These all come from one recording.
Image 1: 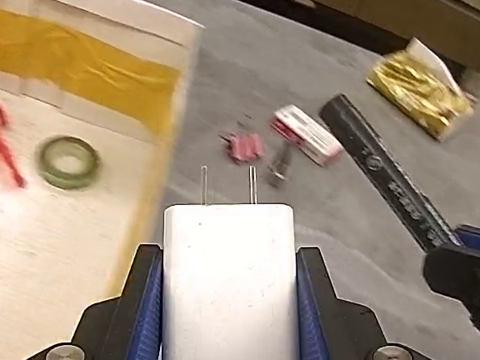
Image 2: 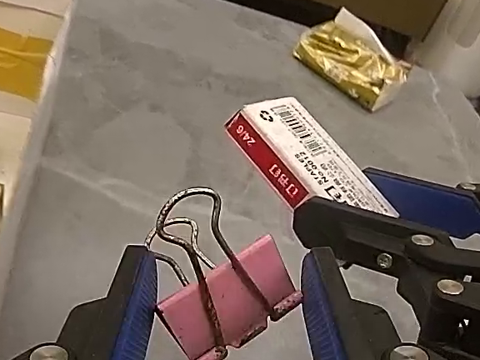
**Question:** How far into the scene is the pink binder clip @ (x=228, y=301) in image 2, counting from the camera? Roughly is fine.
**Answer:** 11 cm

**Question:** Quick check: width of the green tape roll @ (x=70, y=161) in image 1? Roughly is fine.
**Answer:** 5 cm

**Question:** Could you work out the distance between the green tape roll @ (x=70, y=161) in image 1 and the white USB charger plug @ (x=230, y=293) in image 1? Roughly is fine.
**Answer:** 30 cm

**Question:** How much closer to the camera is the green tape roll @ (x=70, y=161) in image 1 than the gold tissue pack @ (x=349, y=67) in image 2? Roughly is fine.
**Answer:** 27 cm

